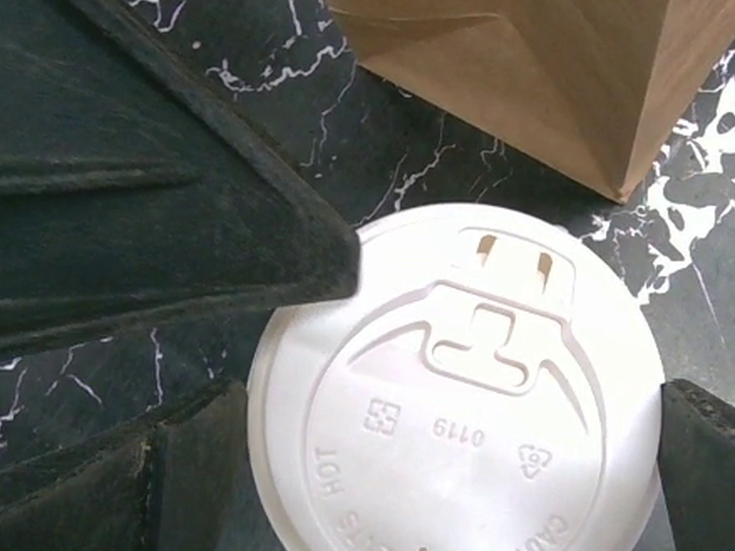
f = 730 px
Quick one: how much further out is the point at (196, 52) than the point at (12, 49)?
That's about 205 mm.
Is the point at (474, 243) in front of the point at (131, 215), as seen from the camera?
no
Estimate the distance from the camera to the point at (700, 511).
The depth is 111 mm.
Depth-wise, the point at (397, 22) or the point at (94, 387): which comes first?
The point at (397, 22), by the look of it.
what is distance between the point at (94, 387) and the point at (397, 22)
approx 174 mm
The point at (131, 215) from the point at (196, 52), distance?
About 211 mm, straight-line.
